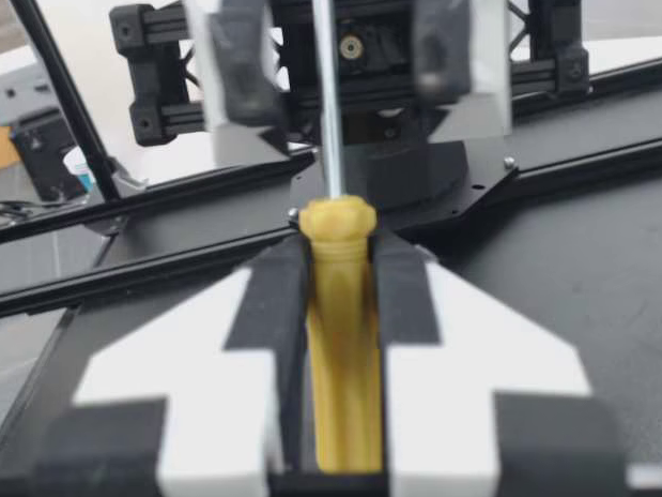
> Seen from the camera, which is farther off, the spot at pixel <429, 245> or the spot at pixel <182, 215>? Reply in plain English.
Comparing how far the spot at pixel <429, 245> and the spot at pixel <182, 215> are from the camera, the farther is the spot at pixel <182, 215>.
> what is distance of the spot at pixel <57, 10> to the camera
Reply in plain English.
Relative to the camera, the spot at pixel <57, 10> sits at a depth of 27.0 inches.
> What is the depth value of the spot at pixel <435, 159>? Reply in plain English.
The depth of the spot at pixel <435, 159> is 21.8 inches.
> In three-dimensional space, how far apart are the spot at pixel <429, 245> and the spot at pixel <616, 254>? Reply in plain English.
As the crow flies, the spot at pixel <429, 245> to the spot at pixel <616, 254> is 5.6 inches.
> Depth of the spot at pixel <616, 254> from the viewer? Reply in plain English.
The spot at pixel <616, 254> appears at a camera distance of 19.1 inches.
